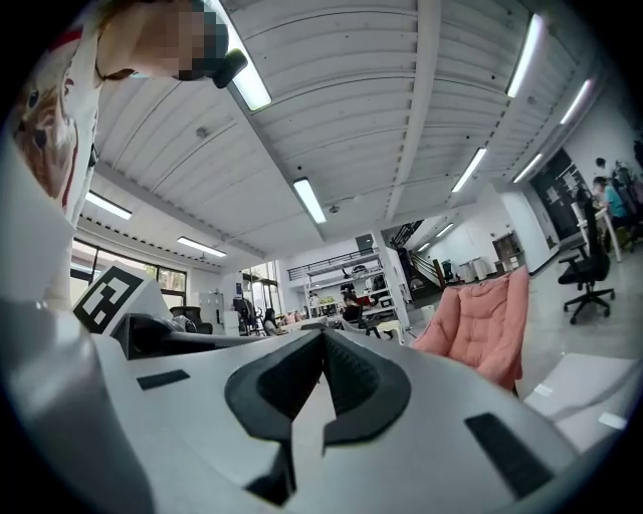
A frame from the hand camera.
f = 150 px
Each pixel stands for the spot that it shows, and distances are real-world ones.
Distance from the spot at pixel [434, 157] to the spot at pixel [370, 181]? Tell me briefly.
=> ~4.2 feet
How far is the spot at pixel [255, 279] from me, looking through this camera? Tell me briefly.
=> 15.3 feet, roughly.
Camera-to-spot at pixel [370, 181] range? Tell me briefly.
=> Roughly 8.3 feet from the viewpoint.
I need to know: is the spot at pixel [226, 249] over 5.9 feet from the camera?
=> Yes.
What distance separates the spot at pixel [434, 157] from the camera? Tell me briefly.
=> The spot at pixel [434, 157] sits about 6.8 feet away.
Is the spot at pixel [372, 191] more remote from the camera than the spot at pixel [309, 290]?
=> No.
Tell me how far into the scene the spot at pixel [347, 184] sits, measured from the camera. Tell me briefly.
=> About 8.3 feet from the camera.
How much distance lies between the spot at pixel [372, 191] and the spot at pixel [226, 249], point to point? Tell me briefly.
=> They're about 12.3 feet apart.
